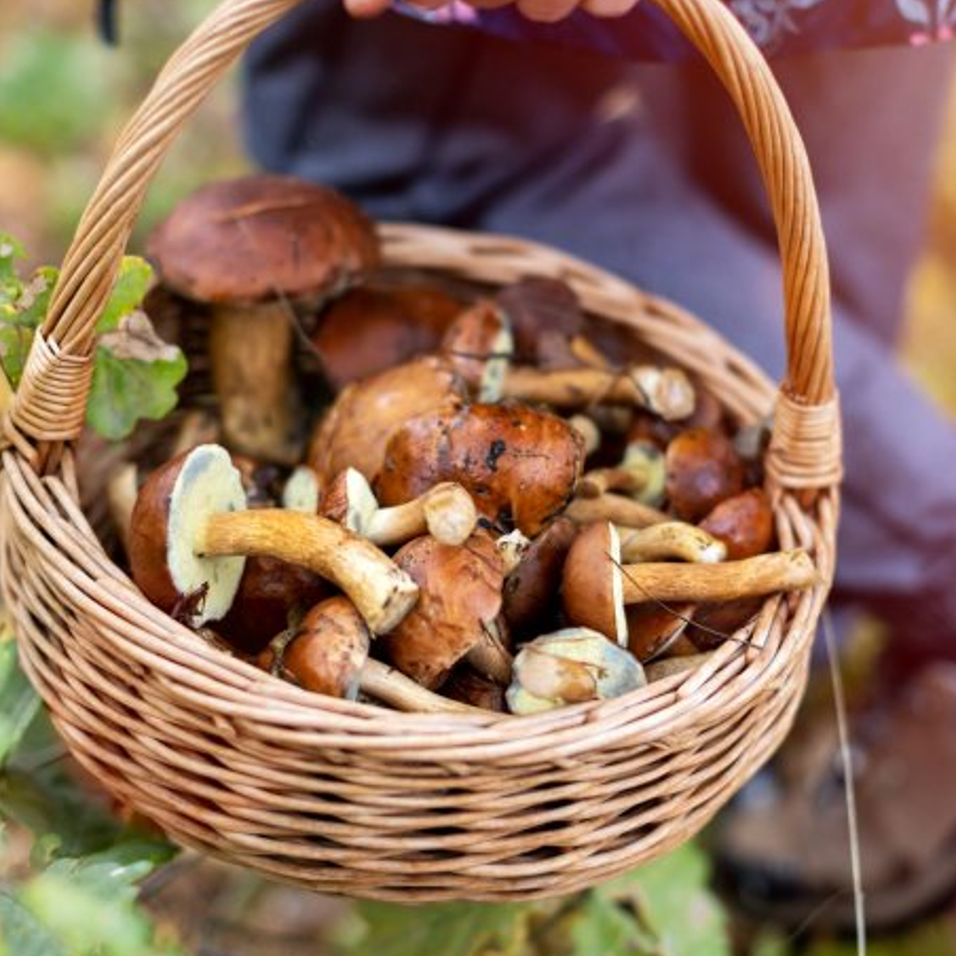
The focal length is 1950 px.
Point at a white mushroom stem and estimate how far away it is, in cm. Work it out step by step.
Position in the image: (316, 557)
Edges: (210, 515), (417, 597)
Size in pixels = sqrt((417 - 210)^2 + (597 - 515)^2) = 223 px
Actual size: about 7.4 cm
Depth = focal length * actual size / size in pixels = 1950 * 7.4 / 223 = 64.7 cm
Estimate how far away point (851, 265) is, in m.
0.993
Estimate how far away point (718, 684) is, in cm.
63.6
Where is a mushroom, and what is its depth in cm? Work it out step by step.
Position in the image: (261, 292)
Edges: (256, 457), (265, 176)
Size in pixels = sqrt((265 - 256)^2 + (457 - 176)^2) = 281 px
Actual size: about 10.6 cm
Depth = focal length * actual size / size in pixels = 1950 * 10.6 / 281 = 73.6 cm
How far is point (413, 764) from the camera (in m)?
0.603
